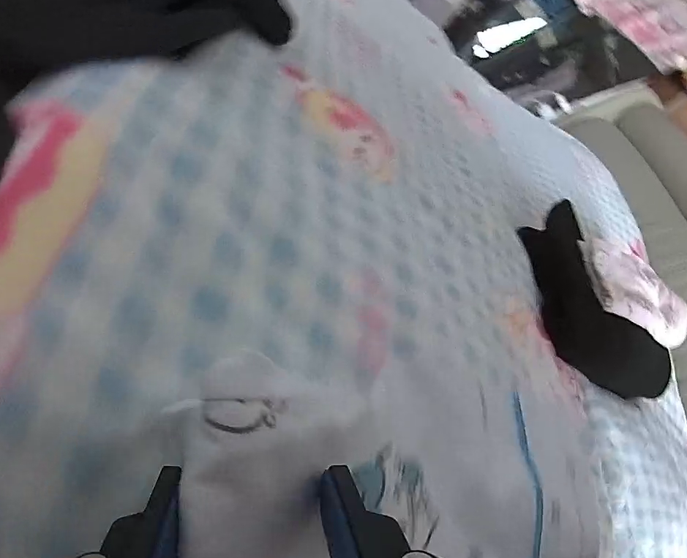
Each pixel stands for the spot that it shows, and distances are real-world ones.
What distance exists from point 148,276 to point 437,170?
1.297ft

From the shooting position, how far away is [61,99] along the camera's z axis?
0.155m

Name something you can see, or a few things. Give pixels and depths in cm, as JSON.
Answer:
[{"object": "pale printed garment", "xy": [264, 463], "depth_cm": 11.3}]

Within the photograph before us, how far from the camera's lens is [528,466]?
11.53 inches

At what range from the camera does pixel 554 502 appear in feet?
0.972

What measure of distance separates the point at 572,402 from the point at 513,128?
0.739 m

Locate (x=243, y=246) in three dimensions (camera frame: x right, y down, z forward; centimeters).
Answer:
(-4.3, -1.5, 19.5)

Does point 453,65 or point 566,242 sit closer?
point 566,242

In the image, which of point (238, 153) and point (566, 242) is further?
point (566, 242)

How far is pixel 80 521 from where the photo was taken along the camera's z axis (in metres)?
0.089

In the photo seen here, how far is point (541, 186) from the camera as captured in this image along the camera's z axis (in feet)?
2.731

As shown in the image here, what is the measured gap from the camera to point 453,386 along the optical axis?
0.268 m

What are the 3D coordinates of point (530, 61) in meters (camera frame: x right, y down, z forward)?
(0.980, -1.116, 1.955)

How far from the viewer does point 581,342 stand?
19.91 inches

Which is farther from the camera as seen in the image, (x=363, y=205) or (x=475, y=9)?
(x=475, y=9)

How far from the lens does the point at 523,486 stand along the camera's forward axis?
10.74 inches

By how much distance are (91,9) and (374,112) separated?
30.5 cm

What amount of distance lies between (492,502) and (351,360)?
13.0 cm
